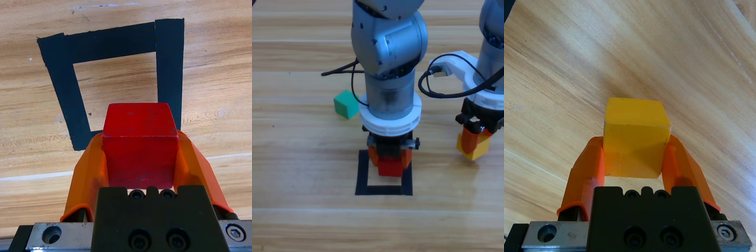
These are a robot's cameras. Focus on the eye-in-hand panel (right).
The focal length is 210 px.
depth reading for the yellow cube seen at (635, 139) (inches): 4.9
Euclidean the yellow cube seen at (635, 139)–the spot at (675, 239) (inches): 2.6
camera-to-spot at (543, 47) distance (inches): 5.8
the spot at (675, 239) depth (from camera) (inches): 2.6
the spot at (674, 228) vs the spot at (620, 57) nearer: spot at (674, 228)
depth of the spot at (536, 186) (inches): 9.0
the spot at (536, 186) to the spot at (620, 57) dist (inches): 6.8
